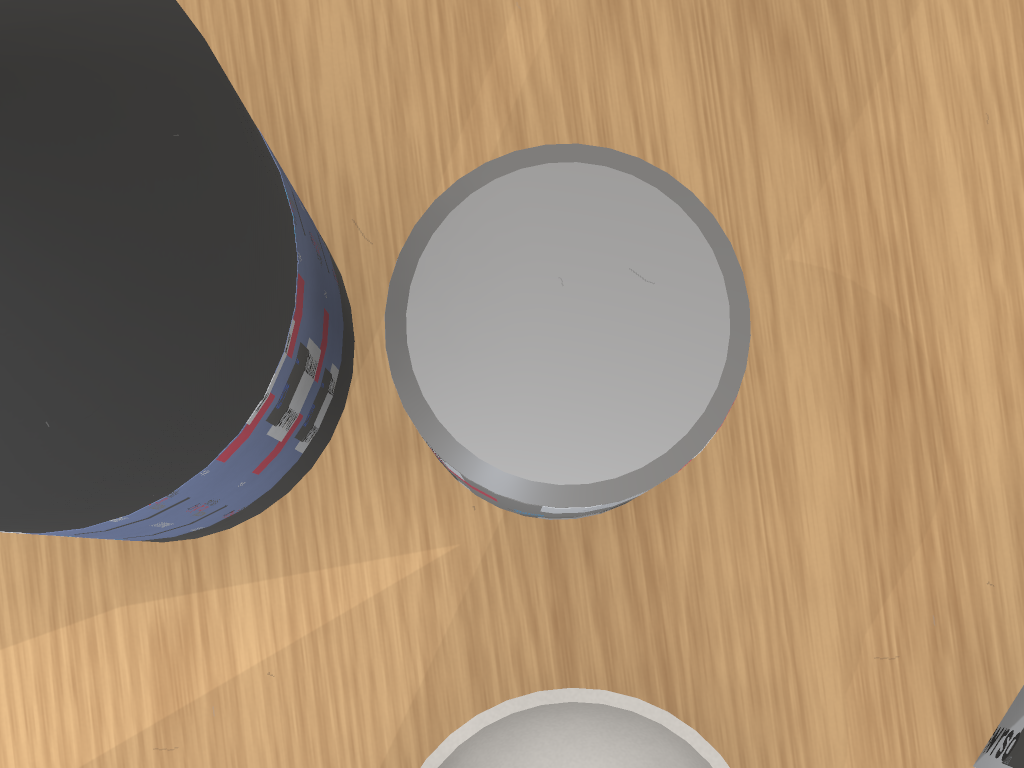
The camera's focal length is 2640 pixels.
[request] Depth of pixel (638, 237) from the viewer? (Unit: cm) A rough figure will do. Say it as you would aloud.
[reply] forty-seven centimetres
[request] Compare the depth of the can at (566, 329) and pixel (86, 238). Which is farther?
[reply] the can at (566, 329)
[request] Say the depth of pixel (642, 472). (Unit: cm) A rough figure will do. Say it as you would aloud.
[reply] forty-seven centimetres
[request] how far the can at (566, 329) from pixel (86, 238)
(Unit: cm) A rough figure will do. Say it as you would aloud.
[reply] fifteen centimetres
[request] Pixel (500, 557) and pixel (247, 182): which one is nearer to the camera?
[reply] pixel (247, 182)
